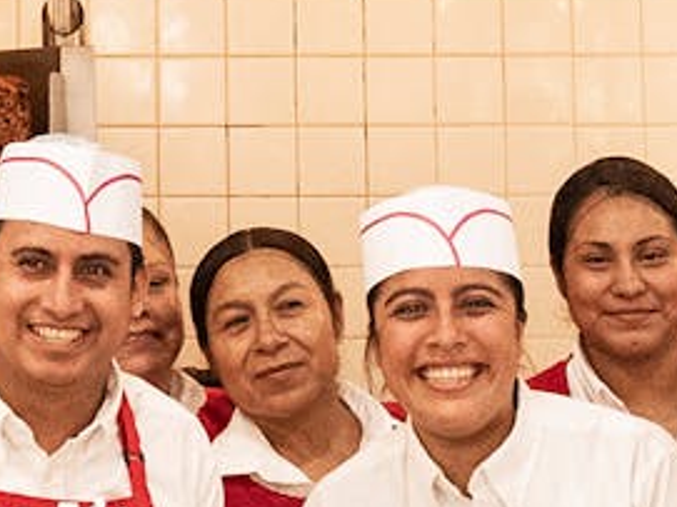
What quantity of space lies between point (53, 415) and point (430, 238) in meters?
0.66

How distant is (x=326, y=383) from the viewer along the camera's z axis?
12.7 ft

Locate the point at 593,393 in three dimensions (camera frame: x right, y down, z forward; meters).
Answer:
(0.42, 0.24, 4.15)

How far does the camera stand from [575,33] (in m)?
5.85

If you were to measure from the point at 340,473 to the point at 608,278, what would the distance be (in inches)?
34.9

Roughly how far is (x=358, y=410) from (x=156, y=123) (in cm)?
183

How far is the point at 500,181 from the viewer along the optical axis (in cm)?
577

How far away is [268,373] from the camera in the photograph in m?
3.79

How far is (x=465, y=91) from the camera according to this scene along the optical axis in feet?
19.0

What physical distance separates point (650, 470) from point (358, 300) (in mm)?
2154

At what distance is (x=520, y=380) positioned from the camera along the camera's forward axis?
363 centimetres

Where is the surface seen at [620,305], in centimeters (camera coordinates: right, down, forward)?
(47, 9, 417)

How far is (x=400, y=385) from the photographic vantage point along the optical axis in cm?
354

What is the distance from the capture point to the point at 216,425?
4.12 m

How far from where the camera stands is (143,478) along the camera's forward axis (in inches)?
129

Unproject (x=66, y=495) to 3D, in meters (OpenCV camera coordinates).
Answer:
(-0.38, 0.34, 3.23)
